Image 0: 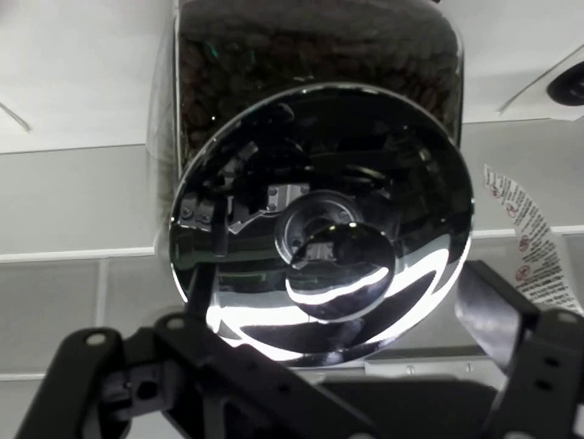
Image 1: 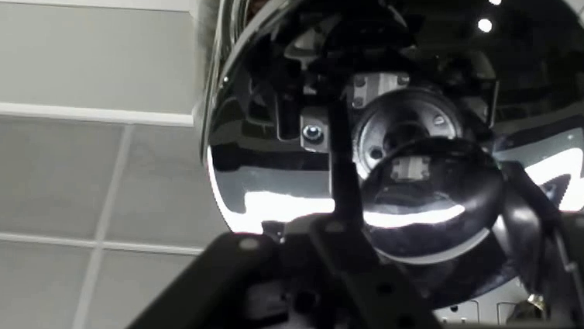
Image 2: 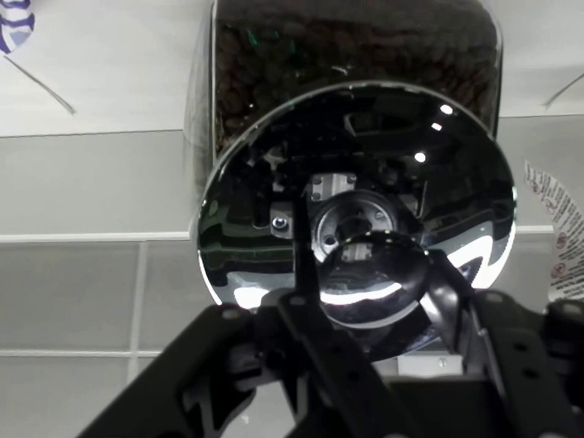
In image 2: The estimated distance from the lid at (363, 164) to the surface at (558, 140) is 31 cm.
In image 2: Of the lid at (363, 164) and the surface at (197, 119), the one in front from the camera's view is the lid at (363, 164).
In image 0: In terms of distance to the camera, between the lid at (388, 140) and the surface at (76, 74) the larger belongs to the surface at (76, 74).
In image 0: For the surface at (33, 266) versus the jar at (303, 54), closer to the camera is the jar at (303, 54).
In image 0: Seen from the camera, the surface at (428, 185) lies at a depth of 18 cm.
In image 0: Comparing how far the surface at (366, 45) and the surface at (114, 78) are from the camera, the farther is the surface at (114, 78).
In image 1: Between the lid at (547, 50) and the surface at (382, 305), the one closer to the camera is the surface at (382, 305).
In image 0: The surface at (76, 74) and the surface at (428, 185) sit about 26 cm from each other.
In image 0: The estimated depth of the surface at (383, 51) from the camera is 20 cm.
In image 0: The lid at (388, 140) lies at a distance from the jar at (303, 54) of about 5 cm.
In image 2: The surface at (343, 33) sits 19 cm from the camera.
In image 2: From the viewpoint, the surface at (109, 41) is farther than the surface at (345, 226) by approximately 13 cm.
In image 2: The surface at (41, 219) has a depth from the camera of 41 cm.
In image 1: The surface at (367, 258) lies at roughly 11 cm from the camera.
